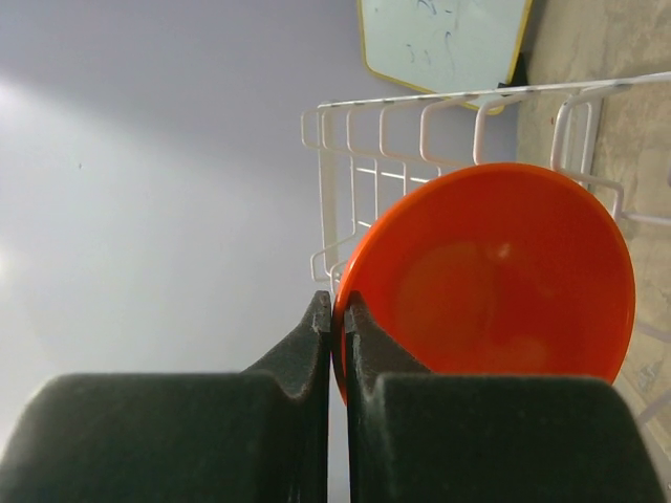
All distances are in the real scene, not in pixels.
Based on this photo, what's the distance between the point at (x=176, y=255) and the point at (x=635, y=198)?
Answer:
It's about 0.623 meters.
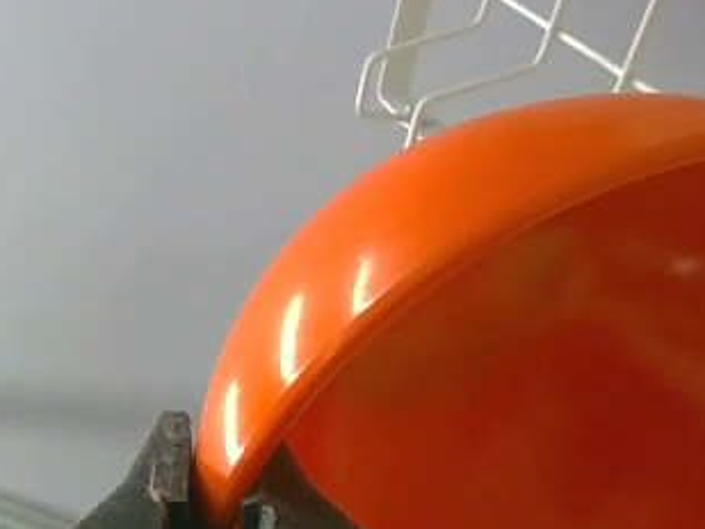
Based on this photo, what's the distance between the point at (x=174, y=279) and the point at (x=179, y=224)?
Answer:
It's about 0.049 meters.
